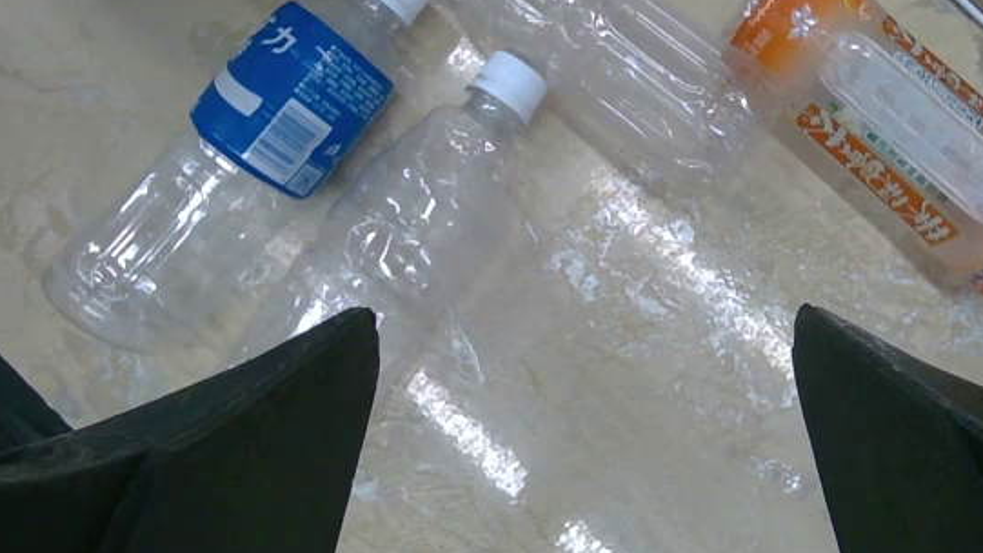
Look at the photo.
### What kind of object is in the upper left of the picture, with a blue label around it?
Bottle

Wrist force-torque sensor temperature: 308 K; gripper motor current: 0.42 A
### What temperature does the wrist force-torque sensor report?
308 K

### Along the approach vector, what's the offset from the TCP to the blue-labelled bottle at [233, 162], in millimeters? A rough figure will do.
133 millimeters

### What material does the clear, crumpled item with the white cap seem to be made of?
Plastic

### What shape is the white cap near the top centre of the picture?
Short cylinder

### How big is the gap between the gripper tips and the spot at [922, 162], in millimeters? A rough figure will do.
205 millimeters

### How far do I shift left or right to line up with the blue-labelled bottle at [233, 162], in millimeters? A rough figure will do.
left 149 millimeters

